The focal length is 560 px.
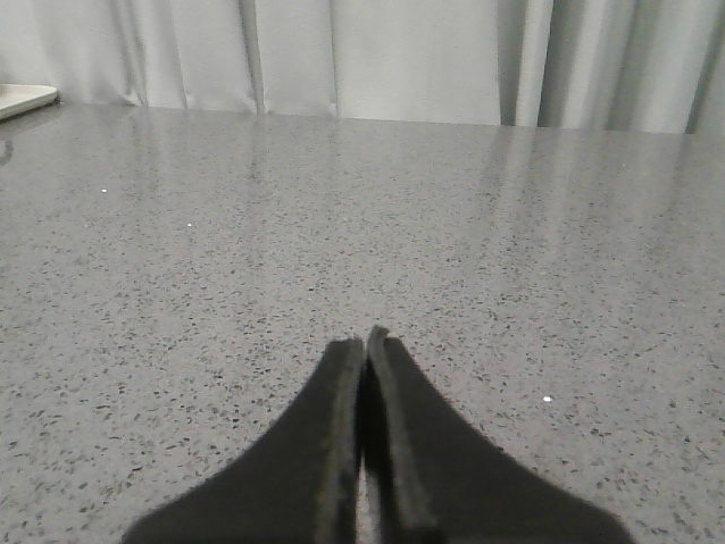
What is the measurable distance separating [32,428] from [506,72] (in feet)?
1.971

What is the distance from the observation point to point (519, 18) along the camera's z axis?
2.028ft

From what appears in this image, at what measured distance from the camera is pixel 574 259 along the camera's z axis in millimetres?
345

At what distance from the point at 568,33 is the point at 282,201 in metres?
0.435

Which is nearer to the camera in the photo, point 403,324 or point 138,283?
point 403,324

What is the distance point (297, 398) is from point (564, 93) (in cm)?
66.8

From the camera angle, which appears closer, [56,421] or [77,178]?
[56,421]

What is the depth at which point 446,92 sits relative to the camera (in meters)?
0.645

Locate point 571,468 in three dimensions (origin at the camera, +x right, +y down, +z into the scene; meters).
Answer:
(0.073, 0.068, 0.199)

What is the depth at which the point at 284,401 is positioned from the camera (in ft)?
0.733

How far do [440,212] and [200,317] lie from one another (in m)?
0.200

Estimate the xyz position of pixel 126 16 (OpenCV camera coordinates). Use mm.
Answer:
(-273, -296, 639)

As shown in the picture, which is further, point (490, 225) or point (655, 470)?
point (490, 225)

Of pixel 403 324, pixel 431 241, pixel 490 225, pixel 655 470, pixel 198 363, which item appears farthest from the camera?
pixel 490 225

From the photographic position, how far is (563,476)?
19.6 centimetres

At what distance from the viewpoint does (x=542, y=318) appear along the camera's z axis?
285 millimetres

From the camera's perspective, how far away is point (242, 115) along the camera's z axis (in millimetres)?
661

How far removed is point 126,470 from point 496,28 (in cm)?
58.9

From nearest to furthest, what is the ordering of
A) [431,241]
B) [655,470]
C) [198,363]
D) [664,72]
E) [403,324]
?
1. [655,470]
2. [198,363]
3. [403,324]
4. [431,241]
5. [664,72]

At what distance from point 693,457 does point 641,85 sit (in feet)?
1.885

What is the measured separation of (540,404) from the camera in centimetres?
22.8

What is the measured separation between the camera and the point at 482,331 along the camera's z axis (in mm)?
273

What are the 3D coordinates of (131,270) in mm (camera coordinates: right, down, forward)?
(-130, -1, 315)
